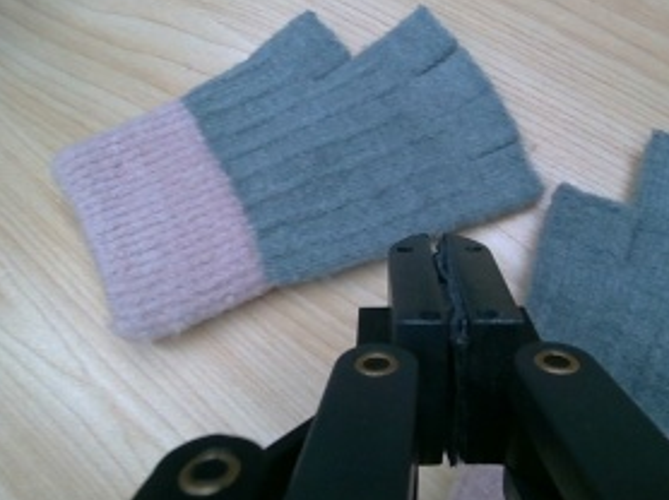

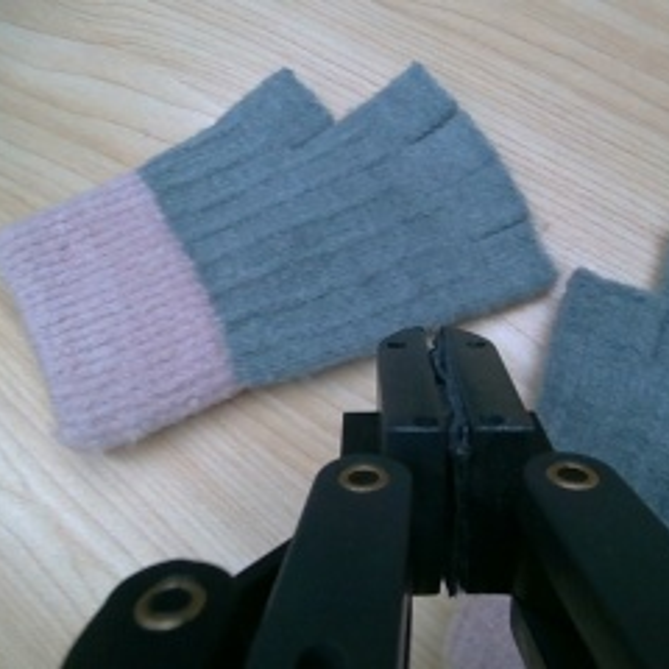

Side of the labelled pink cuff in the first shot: left.
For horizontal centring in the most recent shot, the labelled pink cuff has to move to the right.
